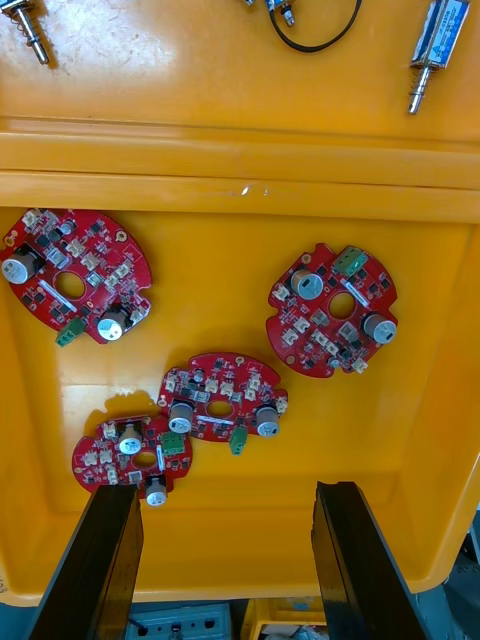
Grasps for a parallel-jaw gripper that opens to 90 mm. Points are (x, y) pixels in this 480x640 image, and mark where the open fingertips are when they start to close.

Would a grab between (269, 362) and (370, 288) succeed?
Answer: No

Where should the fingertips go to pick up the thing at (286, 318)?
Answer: [[258, 335], [369, 251]]

